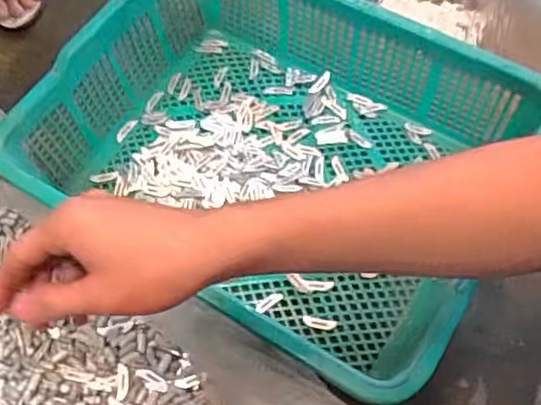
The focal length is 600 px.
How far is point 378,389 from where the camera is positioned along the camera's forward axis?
0.472 meters

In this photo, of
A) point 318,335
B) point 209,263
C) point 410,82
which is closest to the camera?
point 209,263

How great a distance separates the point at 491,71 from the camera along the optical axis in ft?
2.014

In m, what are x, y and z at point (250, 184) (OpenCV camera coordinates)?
(-0.022, -0.019, 0.674)

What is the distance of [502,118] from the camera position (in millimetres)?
650

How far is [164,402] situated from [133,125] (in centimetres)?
33.8

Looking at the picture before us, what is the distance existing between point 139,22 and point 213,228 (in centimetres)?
45.8

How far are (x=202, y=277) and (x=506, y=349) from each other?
40.7 cm

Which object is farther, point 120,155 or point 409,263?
point 120,155

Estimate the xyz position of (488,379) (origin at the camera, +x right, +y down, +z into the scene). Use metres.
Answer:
(0.219, 0.178, 0.581)

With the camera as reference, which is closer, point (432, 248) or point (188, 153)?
point (432, 248)

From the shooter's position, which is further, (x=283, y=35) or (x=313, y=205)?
(x=283, y=35)

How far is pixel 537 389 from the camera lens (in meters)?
0.573

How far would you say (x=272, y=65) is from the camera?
773 mm

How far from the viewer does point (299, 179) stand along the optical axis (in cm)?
68.1

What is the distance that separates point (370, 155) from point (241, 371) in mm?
317

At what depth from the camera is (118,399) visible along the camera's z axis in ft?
1.894

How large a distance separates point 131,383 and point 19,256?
0.939 feet

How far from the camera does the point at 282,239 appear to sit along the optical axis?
322mm

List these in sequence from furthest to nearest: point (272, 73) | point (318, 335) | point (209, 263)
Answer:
1. point (272, 73)
2. point (318, 335)
3. point (209, 263)

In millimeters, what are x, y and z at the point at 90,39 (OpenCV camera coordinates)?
(-187, -170, 645)

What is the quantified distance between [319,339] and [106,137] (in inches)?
13.76

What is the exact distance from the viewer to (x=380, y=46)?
2.216ft
